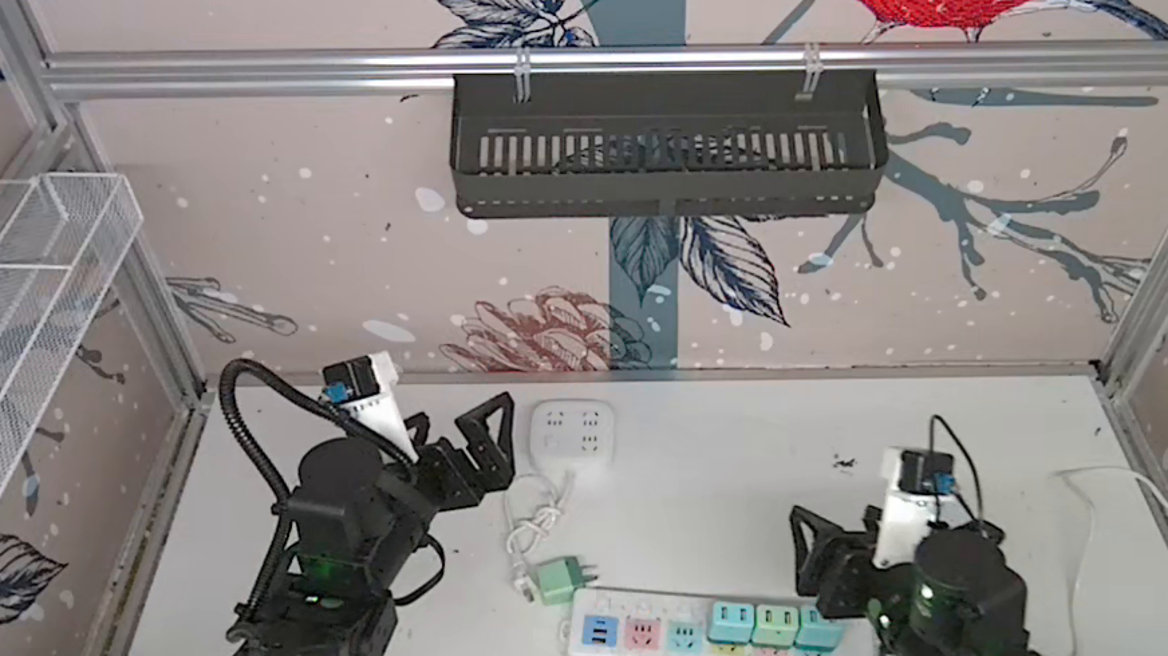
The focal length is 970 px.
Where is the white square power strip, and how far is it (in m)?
(576, 431), 1.147 m
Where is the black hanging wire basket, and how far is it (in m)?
(523, 145), 0.958 m
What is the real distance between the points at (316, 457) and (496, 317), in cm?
57.6
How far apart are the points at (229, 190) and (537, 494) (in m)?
0.479
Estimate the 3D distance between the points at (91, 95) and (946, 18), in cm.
85.1
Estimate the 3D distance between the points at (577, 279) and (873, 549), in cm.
58.2
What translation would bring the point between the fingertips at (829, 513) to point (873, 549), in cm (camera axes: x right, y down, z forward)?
1.0, 2.2, -10.1
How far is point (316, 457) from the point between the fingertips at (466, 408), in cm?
20.2
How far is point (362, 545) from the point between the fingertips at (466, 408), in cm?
21.1
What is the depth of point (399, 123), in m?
1.020
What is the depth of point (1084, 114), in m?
1.007
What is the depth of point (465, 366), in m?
1.266
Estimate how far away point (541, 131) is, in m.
0.961
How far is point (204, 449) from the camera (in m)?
1.176
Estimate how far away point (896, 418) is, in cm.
120.3
